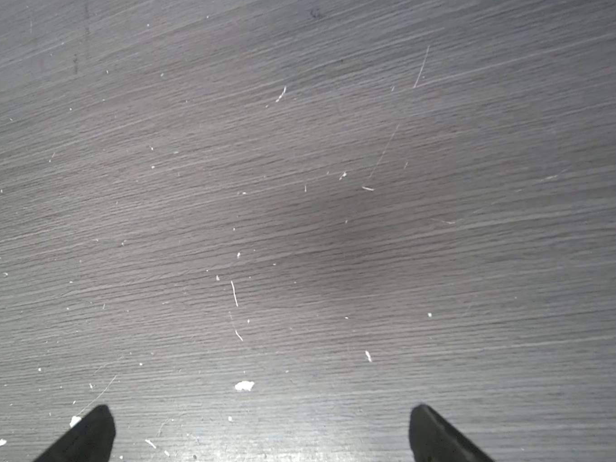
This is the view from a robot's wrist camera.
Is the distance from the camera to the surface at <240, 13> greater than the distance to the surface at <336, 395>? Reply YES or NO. YES
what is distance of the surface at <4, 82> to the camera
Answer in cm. 25.9 cm
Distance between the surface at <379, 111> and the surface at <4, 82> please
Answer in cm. 34.5 cm
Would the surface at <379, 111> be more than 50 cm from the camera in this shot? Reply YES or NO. NO
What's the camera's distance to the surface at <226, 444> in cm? 18.9 cm
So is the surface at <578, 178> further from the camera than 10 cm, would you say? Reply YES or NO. YES
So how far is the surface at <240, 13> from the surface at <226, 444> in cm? 29.1 cm
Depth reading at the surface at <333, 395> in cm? 18.6 cm
